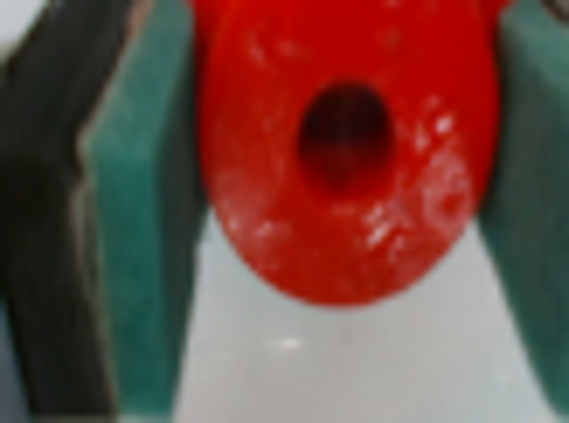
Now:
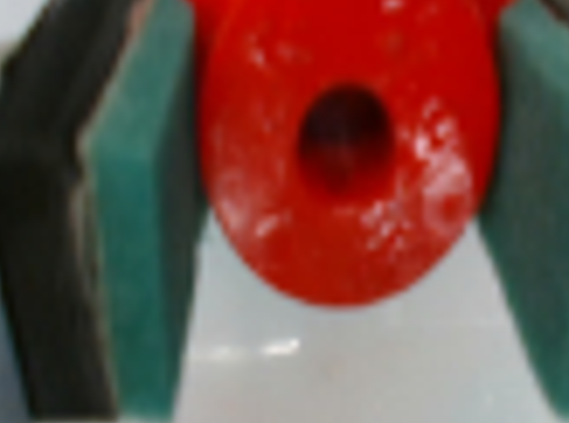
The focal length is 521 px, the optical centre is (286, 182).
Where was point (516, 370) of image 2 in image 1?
[508, 376]
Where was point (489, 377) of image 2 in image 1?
[479, 382]
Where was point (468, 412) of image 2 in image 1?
[458, 416]
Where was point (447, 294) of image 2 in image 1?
[437, 299]
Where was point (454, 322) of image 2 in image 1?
[444, 326]
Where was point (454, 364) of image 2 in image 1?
[444, 368]
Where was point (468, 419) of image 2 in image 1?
out of view
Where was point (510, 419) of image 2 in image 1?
out of view
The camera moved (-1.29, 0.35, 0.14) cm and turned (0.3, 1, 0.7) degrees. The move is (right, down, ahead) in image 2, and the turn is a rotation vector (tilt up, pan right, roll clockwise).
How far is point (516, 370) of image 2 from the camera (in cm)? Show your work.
Match in image 1: (508, 376)
Lens distortion: too large to triangulate
Depth by eye ≈ 39.4 cm
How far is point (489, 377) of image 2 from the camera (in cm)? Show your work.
Match in image 1: (479, 382)
Lens distortion: too large to triangulate
Depth by eye ≈ 39.3 cm
